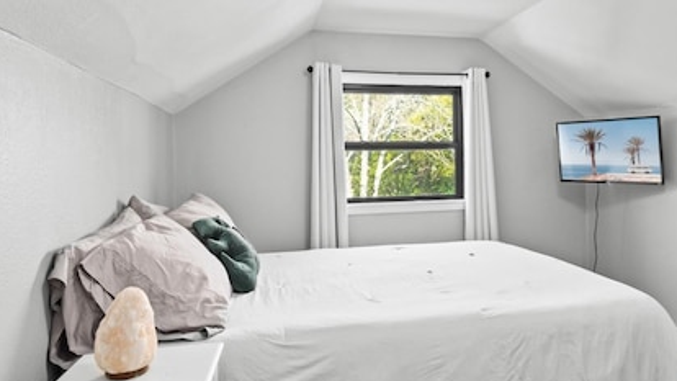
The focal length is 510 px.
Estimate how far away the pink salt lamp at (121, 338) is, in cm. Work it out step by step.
Edges: (126, 287), (126, 379)
Physical span: about 22.7 cm
Span in pixels = 379 - 287 = 92 px
Distance = focal length * physical span / span in pixels = 510 * 22.7 / 92 = 125.8 cm
